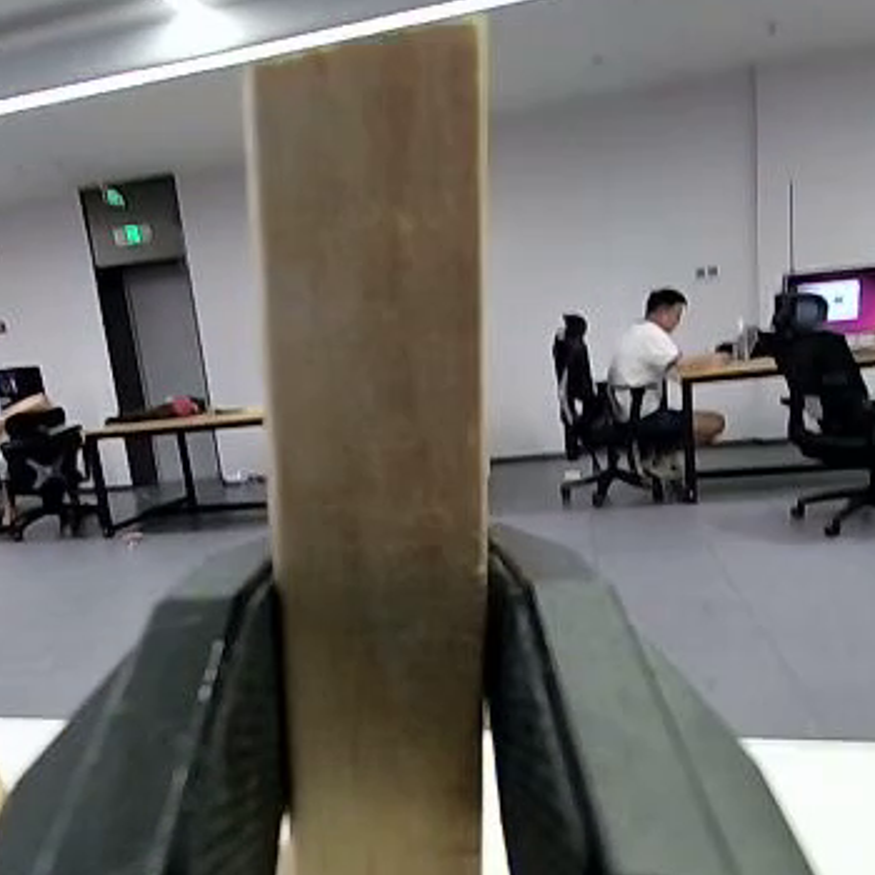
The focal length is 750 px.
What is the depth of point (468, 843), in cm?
8.6
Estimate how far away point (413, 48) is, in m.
0.075
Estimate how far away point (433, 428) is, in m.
0.079
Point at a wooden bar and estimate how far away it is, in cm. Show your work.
Location: (368, 136)
Opposite edges: (273, 521), (486, 513)
Span in pixels = √((486 - 273)² + (521 - 513)²) = 213 px
Physical span ≈ 2.3 cm
Depth = focal length × physical span / span in pixels = 750 × 2.3 / 213 = 8.1 cm
